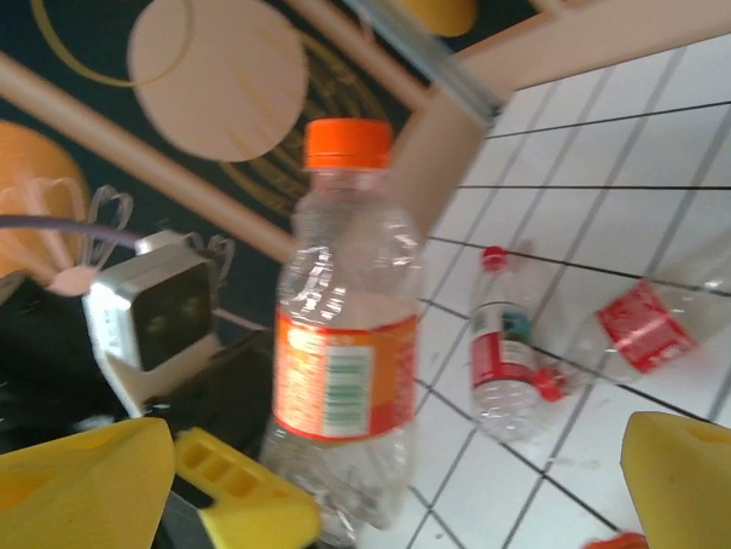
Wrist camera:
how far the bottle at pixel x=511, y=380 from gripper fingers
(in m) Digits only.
0.364
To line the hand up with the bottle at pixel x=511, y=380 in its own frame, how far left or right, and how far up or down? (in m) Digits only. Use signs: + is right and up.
[0.111, -0.215]
